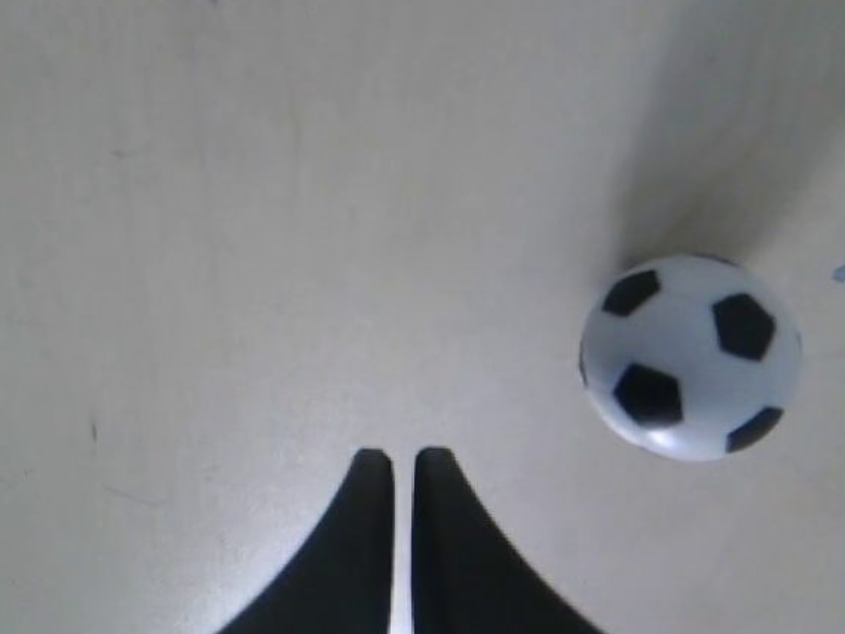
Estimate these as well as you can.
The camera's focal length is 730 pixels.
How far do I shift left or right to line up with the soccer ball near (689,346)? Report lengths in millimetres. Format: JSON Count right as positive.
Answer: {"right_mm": 44}
